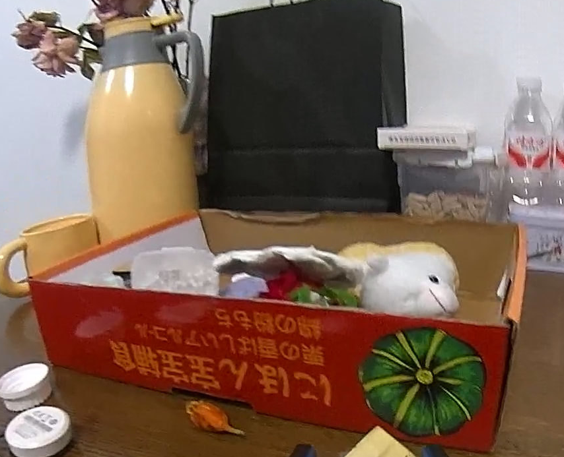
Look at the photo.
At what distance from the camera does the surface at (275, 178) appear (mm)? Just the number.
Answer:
648
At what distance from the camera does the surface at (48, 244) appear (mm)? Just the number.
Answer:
527
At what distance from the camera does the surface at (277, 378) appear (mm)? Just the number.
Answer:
248
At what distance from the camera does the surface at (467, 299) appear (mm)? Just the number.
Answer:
410
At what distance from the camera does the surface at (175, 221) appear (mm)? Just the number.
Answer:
495
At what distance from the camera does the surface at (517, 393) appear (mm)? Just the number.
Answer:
256
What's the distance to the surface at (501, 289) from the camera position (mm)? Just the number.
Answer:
398
